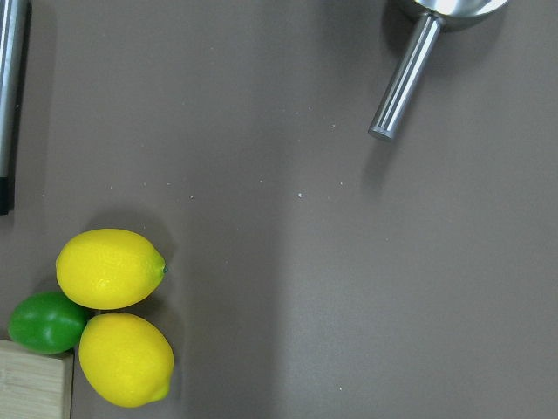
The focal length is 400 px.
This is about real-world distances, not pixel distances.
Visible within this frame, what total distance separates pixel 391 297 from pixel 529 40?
238 mm

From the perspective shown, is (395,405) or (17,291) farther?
(17,291)

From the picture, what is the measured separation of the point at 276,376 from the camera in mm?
366

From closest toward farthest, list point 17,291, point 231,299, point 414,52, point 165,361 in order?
point 414,52 → point 165,361 → point 231,299 → point 17,291

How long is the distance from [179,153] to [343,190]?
151 millimetres

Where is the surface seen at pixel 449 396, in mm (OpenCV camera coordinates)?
(147, 163, 348)

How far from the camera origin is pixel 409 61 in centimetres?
28.9

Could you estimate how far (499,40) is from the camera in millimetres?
327

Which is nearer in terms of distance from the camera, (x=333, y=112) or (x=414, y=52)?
(x=414, y=52)

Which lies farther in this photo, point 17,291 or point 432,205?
point 17,291

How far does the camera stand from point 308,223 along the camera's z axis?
354 mm

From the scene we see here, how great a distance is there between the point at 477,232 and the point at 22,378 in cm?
43.5

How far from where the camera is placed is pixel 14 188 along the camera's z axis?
0.39m

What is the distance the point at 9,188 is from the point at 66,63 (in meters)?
0.13

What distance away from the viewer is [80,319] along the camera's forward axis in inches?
13.85

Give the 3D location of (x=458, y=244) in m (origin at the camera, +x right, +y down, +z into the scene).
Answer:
(0.150, 0.031, 0.340)

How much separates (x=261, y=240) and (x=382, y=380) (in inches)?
6.38

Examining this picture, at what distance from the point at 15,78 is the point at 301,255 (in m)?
0.30

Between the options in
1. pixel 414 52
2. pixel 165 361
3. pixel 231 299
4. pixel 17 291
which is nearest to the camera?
pixel 414 52

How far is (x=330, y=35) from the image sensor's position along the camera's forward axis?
34.3cm

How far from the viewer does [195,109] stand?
360 millimetres

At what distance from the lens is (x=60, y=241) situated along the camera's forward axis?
38.3 centimetres

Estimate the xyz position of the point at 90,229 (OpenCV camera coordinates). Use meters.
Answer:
(-0.178, 0.020, 0.379)
